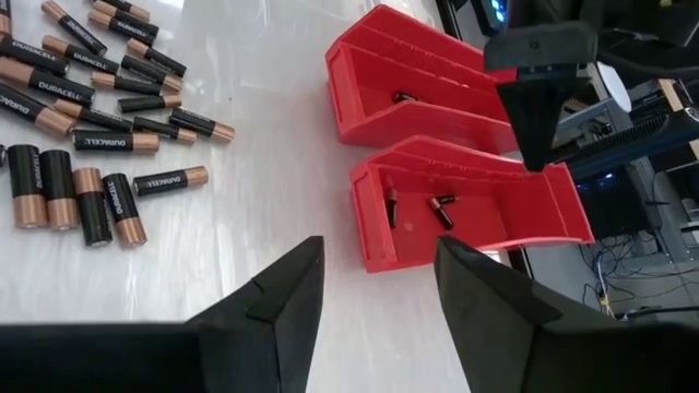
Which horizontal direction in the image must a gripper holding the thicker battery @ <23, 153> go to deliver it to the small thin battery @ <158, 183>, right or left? Right
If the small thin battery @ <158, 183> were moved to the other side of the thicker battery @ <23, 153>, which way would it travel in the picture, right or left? Left
